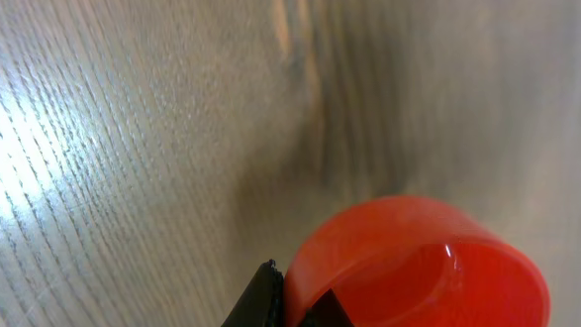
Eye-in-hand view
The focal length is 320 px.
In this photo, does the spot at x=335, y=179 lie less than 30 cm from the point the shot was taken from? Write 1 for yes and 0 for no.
1
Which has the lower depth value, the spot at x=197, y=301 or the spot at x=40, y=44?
spot at x=40, y=44
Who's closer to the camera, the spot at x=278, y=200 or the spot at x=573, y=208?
spot at x=278, y=200
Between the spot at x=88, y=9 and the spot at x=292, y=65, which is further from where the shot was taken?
spot at x=292, y=65
